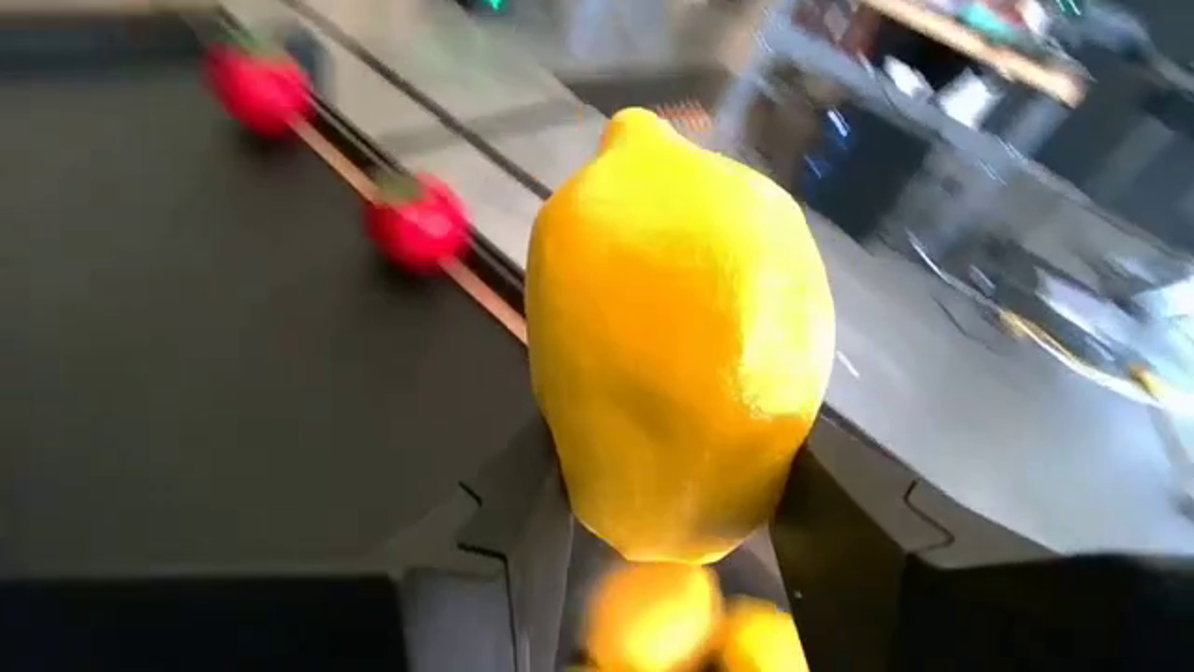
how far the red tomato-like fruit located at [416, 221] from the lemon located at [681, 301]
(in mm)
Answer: I'd say 383 mm.
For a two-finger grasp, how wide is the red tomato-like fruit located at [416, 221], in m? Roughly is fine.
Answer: About 0.06 m, judging by the image.
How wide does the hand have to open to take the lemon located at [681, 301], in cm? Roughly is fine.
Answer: 4 cm, roughly.
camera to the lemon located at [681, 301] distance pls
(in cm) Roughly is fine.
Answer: Maybe 8 cm.
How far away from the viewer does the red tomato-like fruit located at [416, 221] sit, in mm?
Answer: It's roughly 429 mm from the lens.
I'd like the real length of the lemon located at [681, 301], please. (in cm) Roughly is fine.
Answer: Roughly 7 cm at its longest.
